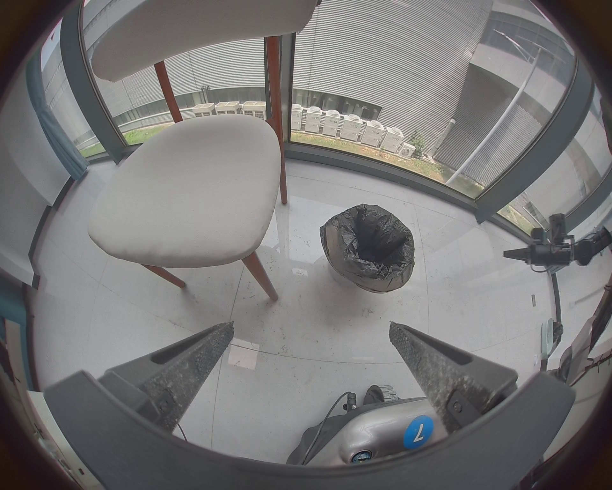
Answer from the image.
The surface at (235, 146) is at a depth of 24.5 centimeters.
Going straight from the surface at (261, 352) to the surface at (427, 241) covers 90.4 centimeters.
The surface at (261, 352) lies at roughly 48.8 centimeters from the camera.
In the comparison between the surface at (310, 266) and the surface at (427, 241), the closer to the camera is the surface at (310, 266).
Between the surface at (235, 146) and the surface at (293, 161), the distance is 69.6 centimeters.
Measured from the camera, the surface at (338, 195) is 79.6 centimeters away.
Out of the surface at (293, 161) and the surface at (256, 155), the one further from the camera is the surface at (293, 161).
